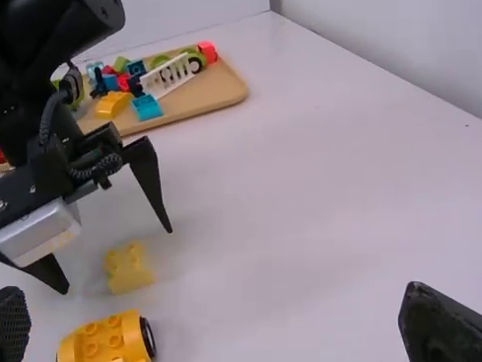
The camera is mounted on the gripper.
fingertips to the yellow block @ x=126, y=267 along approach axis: 175 millimetres.
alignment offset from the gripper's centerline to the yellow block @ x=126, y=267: Left: 69 millimetres; down: 139 millimetres.
